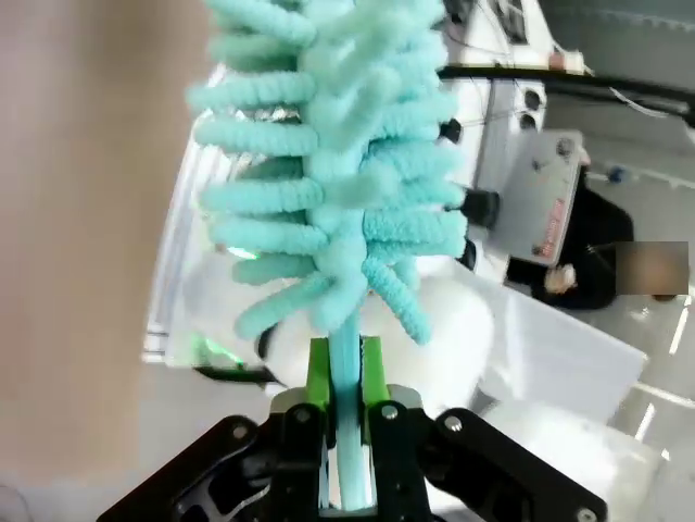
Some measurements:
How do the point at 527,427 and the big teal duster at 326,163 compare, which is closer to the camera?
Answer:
big teal duster at 326,163
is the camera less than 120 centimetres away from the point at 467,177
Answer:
yes
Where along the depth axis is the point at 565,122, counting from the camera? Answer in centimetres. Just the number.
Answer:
228.2
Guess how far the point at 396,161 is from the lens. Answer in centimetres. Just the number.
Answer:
10.1
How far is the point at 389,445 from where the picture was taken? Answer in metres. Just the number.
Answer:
0.093
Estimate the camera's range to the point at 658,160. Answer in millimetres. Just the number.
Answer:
1804
